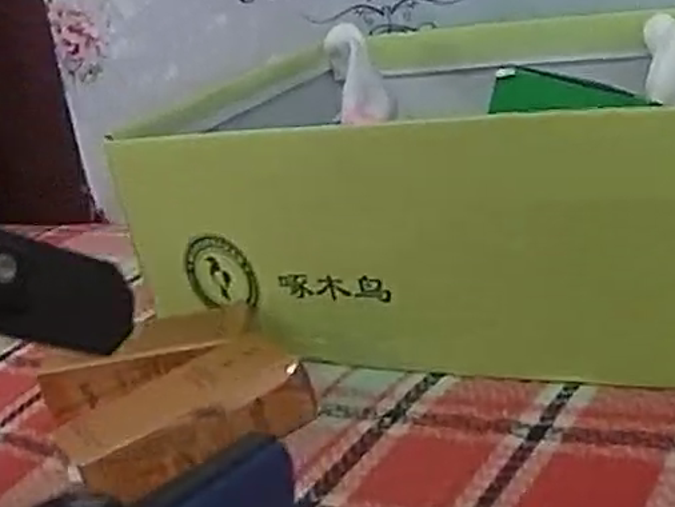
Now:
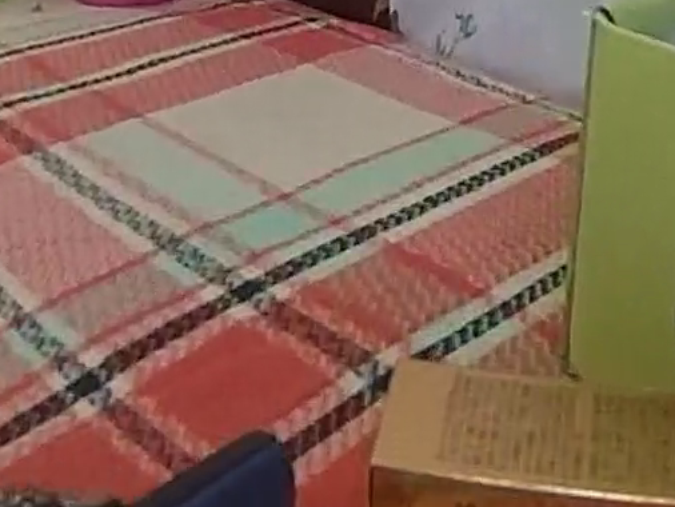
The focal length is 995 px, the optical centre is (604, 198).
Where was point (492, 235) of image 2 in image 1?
[139, 299]
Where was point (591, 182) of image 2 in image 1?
[131, 225]
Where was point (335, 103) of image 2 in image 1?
hidden
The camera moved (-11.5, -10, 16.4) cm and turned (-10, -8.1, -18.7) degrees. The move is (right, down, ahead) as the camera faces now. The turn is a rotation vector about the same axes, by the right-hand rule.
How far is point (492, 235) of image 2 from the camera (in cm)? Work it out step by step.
Match in image 1: (139, 299)
Lens distortion: too large to triangulate
Depth ≈ 28.3 cm
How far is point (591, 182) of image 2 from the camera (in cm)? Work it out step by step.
Match in image 1: (131, 225)
Lens distortion: too large to triangulate
Depth ≈ 20.8 cm
